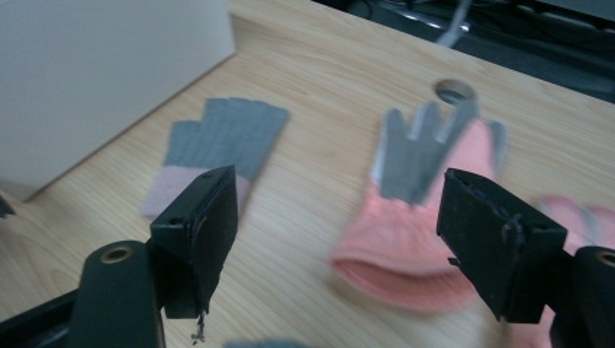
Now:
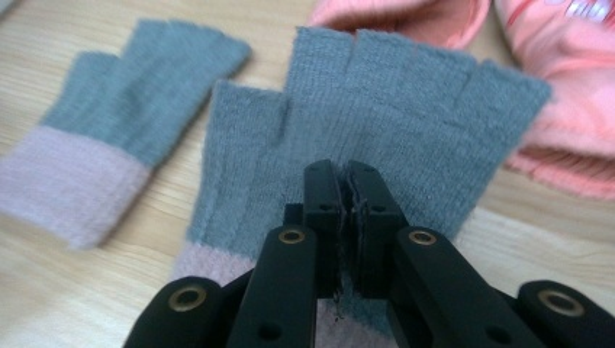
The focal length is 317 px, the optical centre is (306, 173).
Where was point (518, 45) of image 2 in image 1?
hidden
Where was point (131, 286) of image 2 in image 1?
out of view
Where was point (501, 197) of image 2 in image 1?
out of view
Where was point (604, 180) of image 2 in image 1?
out of view
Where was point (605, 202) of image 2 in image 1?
out of view
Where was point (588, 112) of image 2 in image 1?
out of view
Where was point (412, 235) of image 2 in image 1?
on the gripper
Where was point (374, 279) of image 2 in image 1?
on the gripper
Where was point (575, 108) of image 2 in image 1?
out of view
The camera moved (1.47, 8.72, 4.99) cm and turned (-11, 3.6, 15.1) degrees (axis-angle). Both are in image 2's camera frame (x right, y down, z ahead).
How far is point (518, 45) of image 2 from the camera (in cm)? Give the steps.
Match in image 1: hidden, so can't triangulate
Depth by eye ≈ 18.1 cm
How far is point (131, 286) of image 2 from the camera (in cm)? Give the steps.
Match in image 1: out of view, so can't triangulate
Depth by eye ≈ 15.7 cm
